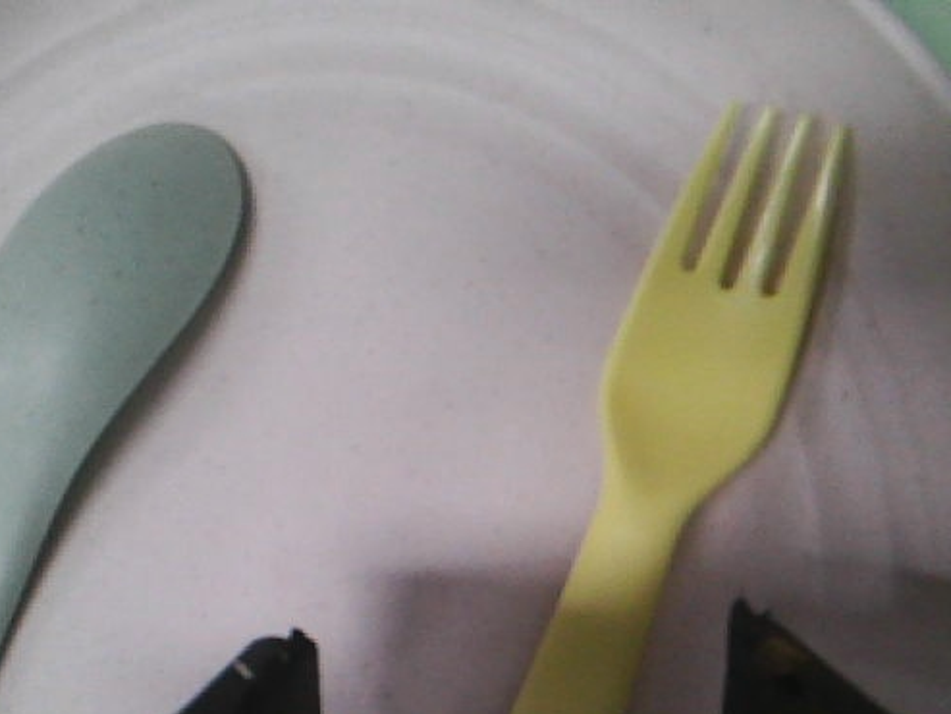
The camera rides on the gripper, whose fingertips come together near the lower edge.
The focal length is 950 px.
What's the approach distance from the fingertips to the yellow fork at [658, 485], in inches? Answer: Roughly 1.1 in.
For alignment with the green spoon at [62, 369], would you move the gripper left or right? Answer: Left, that's it.
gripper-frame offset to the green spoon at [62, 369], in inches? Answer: You'd move 2.8 in left, 1.2 in up and 1.7 in forward.
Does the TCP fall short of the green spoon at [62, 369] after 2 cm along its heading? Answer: yes
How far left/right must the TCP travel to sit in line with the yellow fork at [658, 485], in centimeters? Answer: That's 2.0 cm right.
